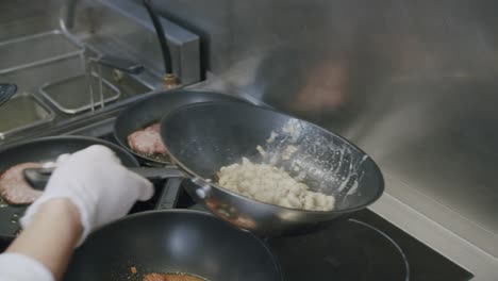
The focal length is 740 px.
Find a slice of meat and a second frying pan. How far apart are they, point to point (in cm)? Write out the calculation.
Slice of meat: pixel (147, 141), depth ≈ 111.0 cm
Second frying pan: pixel (156, 113), depth ≈ 119.6 cm
Gap across the image ≈ 4.5 cm
Depth gap = 119.6 - 111.0 = 8.6 cm
Total distance = sqrt(gap across the image^2 + depth gap^2) = sqrt(4.5^2 + 8.6^2) = 9.7 cm
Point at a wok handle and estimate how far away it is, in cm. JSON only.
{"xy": [147, 172], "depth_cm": 91.2}
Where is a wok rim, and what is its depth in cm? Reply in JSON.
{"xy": [263, 203], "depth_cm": 79.4}
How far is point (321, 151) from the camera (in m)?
0.97
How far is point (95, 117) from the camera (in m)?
1.14
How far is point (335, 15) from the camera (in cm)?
102.8
